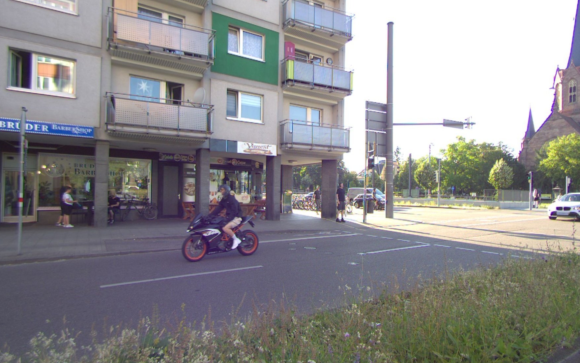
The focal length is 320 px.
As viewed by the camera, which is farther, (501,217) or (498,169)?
(498,169)

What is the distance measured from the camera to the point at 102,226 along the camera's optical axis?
11487 mm

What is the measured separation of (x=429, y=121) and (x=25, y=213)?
73.9 feet

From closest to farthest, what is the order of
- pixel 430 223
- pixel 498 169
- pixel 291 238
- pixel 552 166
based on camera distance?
pixel 291 238 < pixel 430 223 < pixel 498 169 < pixel 552 166

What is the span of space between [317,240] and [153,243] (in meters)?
4.81

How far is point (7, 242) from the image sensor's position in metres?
8.24

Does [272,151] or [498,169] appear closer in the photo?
[272,151]

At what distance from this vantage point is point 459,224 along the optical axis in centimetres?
1494

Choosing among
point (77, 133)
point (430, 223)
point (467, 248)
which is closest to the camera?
point (467, 248)

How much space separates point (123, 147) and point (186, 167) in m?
2.95

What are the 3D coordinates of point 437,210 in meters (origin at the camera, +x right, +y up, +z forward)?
(11.19, -2.12, 24.69)

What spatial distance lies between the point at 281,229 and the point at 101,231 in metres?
6.18

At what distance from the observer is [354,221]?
15682mm

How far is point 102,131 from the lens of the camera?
38.7 ft

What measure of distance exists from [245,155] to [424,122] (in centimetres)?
1229

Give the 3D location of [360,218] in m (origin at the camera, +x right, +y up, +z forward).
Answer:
(3.68, -1.86, 17.05)

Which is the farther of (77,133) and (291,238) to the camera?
(77,133)

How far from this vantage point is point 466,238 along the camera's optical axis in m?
10.3

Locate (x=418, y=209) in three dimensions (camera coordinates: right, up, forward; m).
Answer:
(10.22, -2.15, 25.86)

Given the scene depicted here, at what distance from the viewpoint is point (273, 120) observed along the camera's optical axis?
51.1 ft

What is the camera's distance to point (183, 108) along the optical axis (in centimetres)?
1315

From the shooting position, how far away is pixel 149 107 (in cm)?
1185

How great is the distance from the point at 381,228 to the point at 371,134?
27.8 feet
